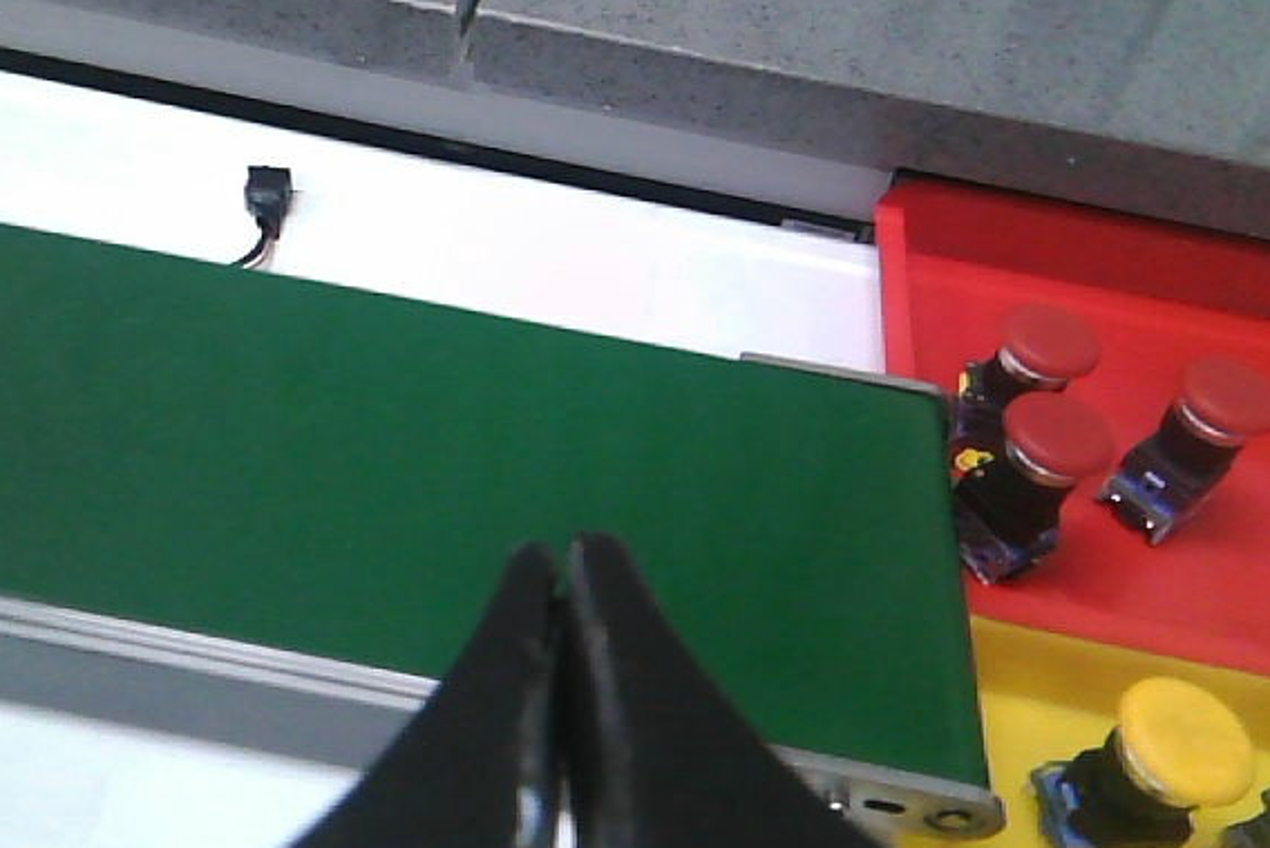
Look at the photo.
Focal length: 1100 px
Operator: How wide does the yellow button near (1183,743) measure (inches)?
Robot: It's about 1.4 in across.
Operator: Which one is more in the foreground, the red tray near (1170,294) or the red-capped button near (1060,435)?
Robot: The red-capped button is closer to the camera.
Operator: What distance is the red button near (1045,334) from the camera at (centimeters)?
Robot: Around 42.8 cm.
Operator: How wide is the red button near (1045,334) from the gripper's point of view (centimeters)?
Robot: Probably around 3.5 cm.
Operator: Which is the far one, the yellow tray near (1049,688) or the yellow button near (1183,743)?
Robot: The yellow tray, by depth.
